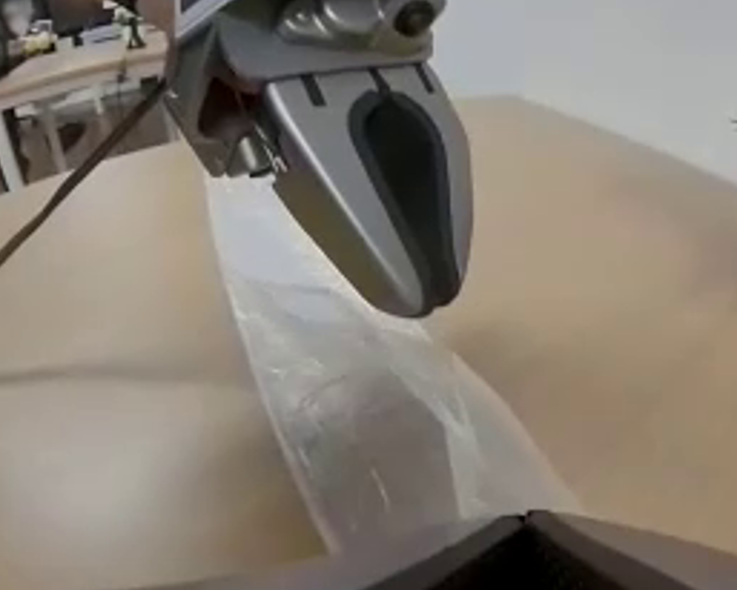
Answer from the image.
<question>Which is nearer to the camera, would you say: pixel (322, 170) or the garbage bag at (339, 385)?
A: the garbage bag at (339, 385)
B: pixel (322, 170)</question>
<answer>B: pixel (322, 170)</answer>
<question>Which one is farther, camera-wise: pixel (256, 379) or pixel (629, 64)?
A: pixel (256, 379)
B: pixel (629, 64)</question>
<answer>B: pixel (629, 64)</answer>
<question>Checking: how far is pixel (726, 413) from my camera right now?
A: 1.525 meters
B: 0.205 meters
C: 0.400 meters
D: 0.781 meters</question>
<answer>B: 0.205 meters</answer>
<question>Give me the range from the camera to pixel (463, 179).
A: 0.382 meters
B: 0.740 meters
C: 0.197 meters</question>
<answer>C: 0.197 meters</answer>
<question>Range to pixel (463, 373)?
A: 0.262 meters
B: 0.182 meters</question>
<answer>A: 0.262 meters</answer>
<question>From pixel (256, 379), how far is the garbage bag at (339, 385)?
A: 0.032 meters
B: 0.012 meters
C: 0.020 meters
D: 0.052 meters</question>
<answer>D: 0.052 meters</answer>
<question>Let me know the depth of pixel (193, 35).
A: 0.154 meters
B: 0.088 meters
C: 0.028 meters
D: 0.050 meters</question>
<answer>A: 0.154 meters</answer>
